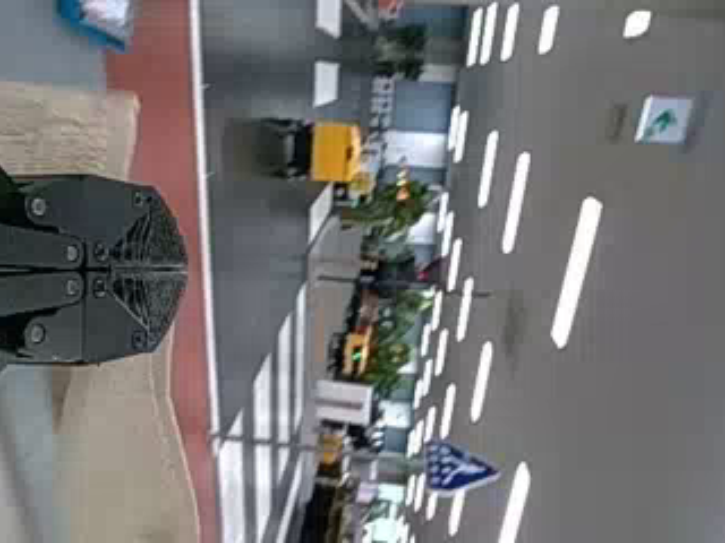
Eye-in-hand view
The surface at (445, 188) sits 45 ft from the camera.
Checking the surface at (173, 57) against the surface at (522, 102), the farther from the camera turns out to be the surface at (522, 102).
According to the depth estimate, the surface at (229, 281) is 12 ft from the camera.
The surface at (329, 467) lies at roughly 29 ft from the camera.
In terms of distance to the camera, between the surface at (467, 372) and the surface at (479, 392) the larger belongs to the surface at (467, 372).
